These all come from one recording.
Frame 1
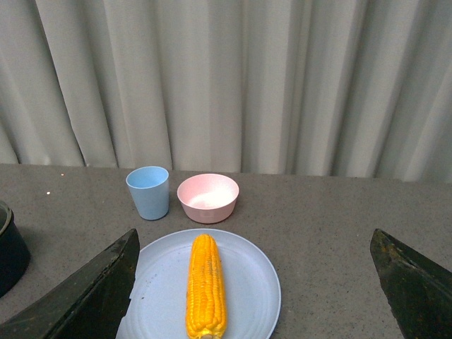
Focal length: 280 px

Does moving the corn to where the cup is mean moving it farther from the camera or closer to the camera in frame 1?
farther
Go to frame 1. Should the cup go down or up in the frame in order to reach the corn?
down
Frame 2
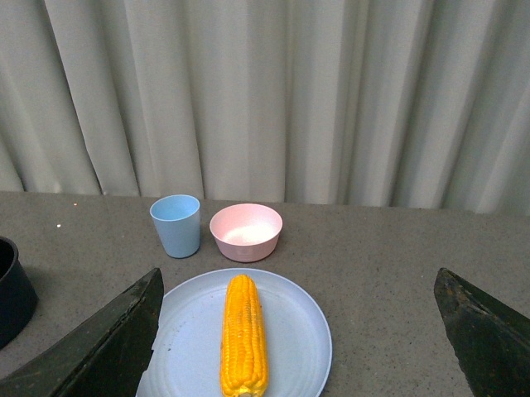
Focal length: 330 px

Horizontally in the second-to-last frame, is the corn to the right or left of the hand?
left
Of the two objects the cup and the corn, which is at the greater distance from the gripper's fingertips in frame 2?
the cup
